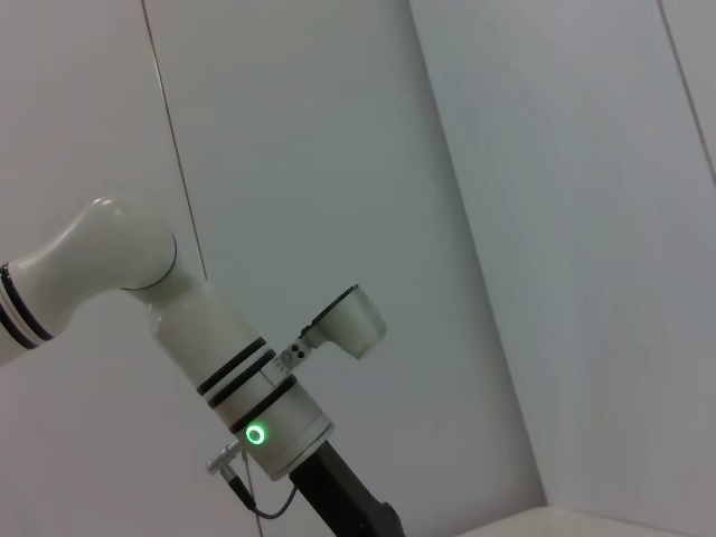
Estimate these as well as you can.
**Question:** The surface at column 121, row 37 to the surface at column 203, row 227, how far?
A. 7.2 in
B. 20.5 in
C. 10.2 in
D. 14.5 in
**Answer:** C

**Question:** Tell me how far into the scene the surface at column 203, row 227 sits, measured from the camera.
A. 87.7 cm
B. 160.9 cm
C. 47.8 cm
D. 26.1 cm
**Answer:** A

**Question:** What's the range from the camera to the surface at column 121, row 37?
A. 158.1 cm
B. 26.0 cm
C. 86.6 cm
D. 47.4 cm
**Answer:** C

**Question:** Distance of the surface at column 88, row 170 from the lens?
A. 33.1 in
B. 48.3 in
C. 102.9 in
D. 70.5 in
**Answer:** A

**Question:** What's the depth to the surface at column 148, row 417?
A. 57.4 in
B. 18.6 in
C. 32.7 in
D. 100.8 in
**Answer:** C

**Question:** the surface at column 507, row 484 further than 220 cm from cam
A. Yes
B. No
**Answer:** B

